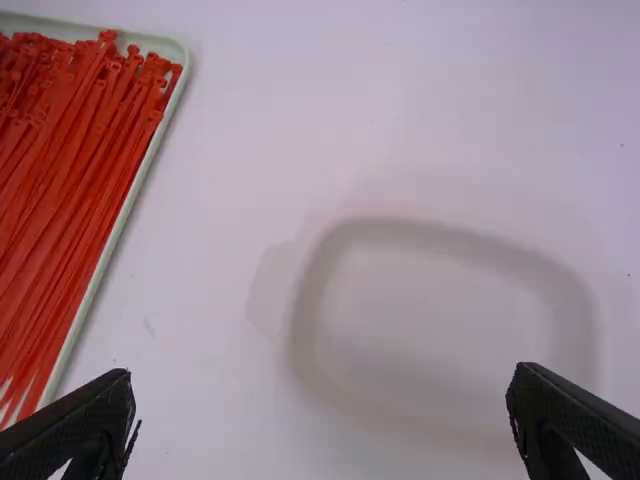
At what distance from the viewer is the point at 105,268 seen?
306 mm

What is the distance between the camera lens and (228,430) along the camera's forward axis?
26.6 centimetres

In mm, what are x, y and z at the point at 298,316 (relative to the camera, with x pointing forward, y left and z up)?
(284, 16, -52)

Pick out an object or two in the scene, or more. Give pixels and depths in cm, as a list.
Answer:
- white tub [439,331]: 27.2 cm

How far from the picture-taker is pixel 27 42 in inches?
14.88

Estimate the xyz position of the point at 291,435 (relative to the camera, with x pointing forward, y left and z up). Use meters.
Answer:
(0.262, 0.020, -0.128)

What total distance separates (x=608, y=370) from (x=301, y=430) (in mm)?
207

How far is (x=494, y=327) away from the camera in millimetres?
269

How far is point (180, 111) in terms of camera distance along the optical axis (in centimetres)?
34.8

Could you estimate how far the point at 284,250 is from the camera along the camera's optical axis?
0.302m

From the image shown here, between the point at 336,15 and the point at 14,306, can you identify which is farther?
the point at 336,15

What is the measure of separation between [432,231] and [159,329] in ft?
0.709

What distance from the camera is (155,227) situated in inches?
12.42

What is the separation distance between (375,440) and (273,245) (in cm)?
15.5

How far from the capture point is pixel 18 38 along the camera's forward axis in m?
0.380

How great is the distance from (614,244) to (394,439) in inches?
8.32

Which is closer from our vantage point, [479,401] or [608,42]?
[479,401]

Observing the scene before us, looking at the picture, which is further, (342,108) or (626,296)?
(342,108)
